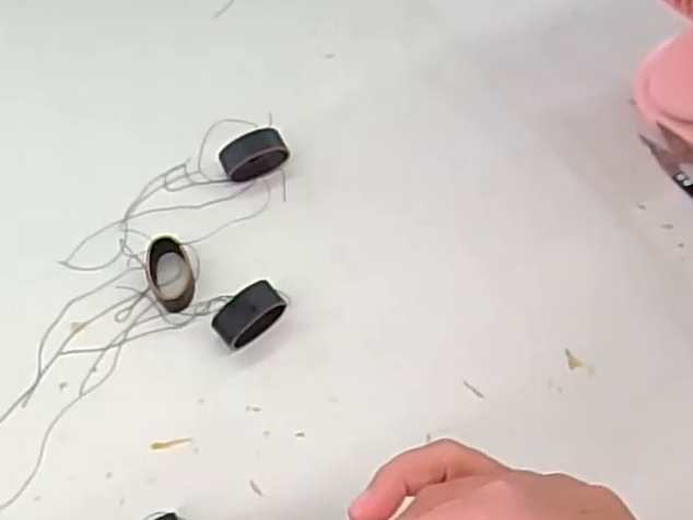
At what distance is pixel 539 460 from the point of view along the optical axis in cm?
37.0

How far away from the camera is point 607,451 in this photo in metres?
0.374

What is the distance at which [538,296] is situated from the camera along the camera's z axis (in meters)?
0.407

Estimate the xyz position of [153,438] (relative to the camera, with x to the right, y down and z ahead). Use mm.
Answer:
(-97, 90, 371)

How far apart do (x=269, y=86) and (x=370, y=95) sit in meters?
0.068

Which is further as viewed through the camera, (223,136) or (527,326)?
(223,136)

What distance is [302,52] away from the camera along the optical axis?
49.6cm

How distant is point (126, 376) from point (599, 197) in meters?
0.284

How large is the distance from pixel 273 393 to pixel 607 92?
0.281 meters

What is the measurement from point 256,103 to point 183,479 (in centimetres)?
24.1

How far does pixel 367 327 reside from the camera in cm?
39.9

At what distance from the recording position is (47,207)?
0.446 m

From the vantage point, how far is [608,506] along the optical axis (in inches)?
9.08

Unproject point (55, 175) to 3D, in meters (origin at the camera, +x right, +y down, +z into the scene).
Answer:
(-0.183, -0.053, 0.465)

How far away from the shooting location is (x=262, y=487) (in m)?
0.360

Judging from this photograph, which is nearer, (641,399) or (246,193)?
(641,399)

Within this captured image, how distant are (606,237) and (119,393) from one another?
0.916 ft

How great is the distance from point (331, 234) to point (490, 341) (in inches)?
4.24

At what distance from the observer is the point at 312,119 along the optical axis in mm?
462

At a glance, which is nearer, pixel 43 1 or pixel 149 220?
pixel 149 220

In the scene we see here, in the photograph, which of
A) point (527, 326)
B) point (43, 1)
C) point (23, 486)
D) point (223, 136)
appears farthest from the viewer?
point (43, 1)

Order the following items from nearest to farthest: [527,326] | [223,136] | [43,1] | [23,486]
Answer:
[23,486] < [527,326] < [223,136] < [43,1]

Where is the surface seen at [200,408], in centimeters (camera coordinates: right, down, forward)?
(-7.5, 7.6, 37.9)
